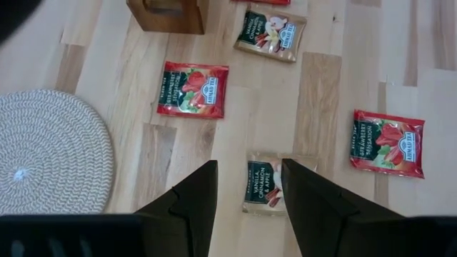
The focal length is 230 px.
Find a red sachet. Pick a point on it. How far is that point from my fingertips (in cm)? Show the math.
Where the fingertips would meet: at (251, 171), depth ~ 11.0 cm
Red sachet: at (386, 143), depth ~ 24.8 cm
Ahead = object depth - fingertip depth = 24.8 - 11.0 = 13.8 cm
Right of the fingertips ~ 16.0 cm
Down from the fingertips ~ -0.6 cm
Straight-line distance = sqrt(ahead**2 + right**2 + down**2) = sqrt(13.8**2 + 16.0**2 + (-0.6)**2) = 21.1 cm
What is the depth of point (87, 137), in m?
0.26
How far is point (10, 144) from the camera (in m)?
0.26
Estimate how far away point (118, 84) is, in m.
0.28
